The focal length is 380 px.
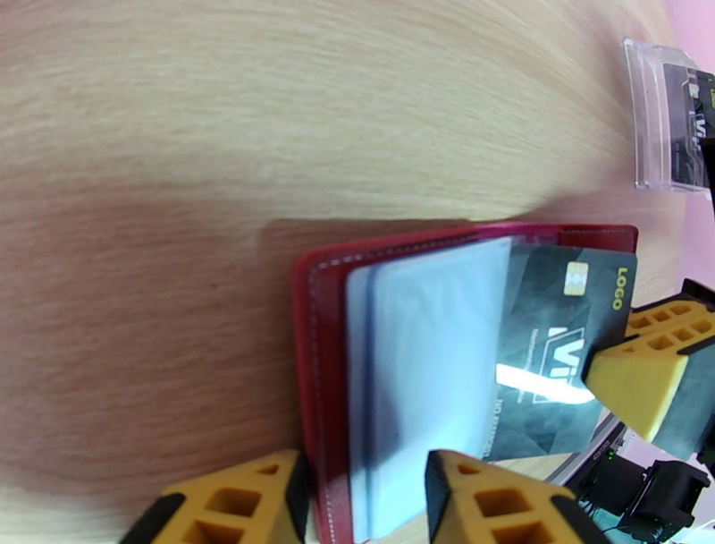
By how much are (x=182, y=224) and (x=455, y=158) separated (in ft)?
0.232

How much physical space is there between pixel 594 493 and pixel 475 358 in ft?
1.187

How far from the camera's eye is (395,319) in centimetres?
8.7

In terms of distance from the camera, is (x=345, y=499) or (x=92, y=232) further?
(x=345, y=499)

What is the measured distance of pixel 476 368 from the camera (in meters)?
0.110

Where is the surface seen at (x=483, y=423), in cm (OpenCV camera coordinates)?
(4.3, 5.0, 12.0)

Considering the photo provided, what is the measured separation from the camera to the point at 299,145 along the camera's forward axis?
0.238 feet

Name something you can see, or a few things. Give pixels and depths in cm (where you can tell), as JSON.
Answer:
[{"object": "clear plastic case", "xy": [666, 116]}, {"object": "dark credit card", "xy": [555, 332], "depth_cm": 11.5}, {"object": "gold chip", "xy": [576, 279], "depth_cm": 11.0}]

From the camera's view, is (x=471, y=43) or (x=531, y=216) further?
(x=531, y=216)

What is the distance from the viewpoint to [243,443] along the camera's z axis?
0.081 meters

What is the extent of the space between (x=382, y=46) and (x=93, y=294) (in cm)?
8.2

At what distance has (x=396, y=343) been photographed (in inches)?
3.48

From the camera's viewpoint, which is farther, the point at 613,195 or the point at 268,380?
the point at 613,195

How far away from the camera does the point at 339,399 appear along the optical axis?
0.275ft

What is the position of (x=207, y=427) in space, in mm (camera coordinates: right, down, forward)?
(-35, 33, 75)

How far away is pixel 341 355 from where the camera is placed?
0.269 feet

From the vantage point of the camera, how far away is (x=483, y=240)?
0.338ft

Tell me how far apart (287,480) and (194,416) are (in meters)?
0.025
